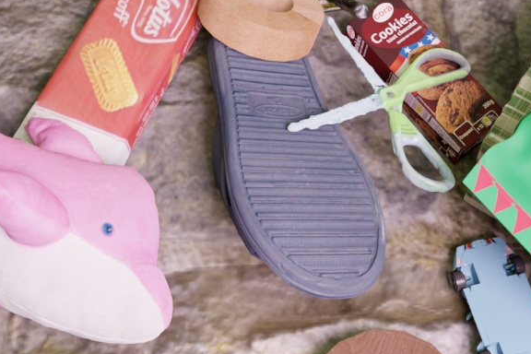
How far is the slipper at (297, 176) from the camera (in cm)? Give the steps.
Opposite edges: (215, 39), (345, 298)
Physical size across the line of sight ≈ 21.1 cm
Size in the image = √((345 − 215)² + (298 − 39)²) = 290 px
Focal length ≈ 850 px
Distance from the camera = focal length × physical size / size in the image = 850 × 21.1 / 290 = 61.8 cm
